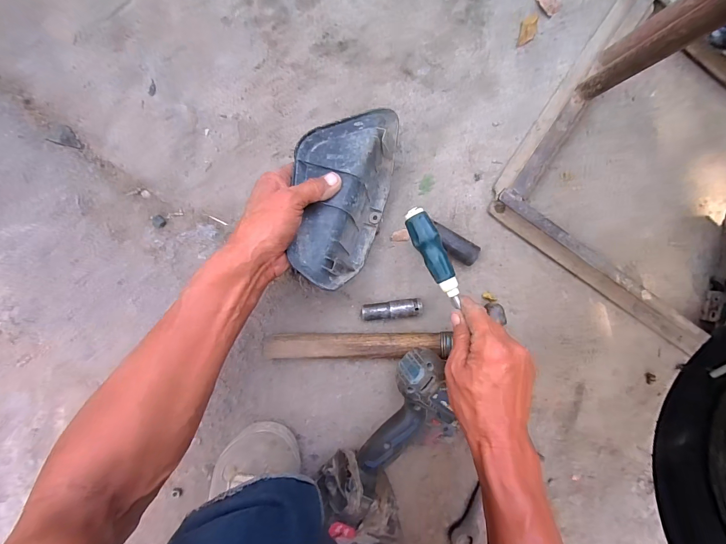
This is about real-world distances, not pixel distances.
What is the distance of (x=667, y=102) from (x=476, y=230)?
0.318 meters

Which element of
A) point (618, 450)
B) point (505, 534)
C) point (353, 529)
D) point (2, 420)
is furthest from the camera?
point (618, 450)

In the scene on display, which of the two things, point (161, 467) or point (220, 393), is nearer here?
point (161, 467)

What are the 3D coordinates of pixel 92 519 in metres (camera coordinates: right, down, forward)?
(-0.188, 0.172, 0.252)

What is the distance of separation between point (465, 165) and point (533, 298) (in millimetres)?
205

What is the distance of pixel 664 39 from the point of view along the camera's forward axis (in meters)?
0.305

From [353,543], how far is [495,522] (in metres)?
0.185

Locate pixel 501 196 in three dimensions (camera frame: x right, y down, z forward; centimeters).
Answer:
(17.4, -9.6, 42.6)

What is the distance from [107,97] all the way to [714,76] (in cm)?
78.3

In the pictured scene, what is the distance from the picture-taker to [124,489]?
0.932ft

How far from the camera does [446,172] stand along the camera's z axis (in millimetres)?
450

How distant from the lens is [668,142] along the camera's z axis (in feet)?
1.523

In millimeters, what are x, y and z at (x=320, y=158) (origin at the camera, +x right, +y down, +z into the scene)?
(-46, -126, 380)

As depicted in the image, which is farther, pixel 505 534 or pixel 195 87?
pixel 195 87

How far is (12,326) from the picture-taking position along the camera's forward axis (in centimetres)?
43.0

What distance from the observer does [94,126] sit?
16.42 inches

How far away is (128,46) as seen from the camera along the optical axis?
40.8 cm

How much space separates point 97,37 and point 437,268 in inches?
18.56

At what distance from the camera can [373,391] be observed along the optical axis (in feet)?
1.521

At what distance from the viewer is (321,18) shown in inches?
16.54

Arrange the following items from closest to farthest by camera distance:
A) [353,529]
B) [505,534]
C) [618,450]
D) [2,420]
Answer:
[505,534]
[353,529]
[2,420]
[618,450]

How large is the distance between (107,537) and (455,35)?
1.991ft

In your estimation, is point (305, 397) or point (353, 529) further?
point (305, 397)
